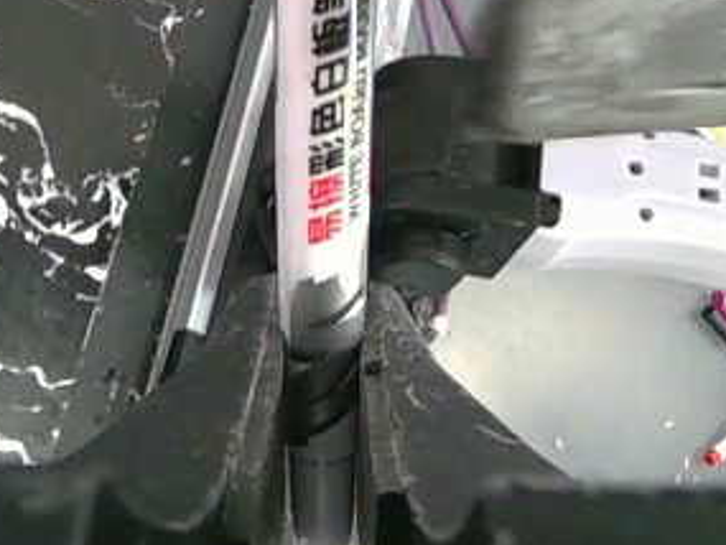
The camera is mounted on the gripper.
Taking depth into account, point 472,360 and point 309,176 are 46.3 cm apart.
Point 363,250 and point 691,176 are 29.4 cm apart.
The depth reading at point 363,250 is 11.6 cm.
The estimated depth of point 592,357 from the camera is 63.7 cm.
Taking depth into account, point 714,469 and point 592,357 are 14.9 cm apart.
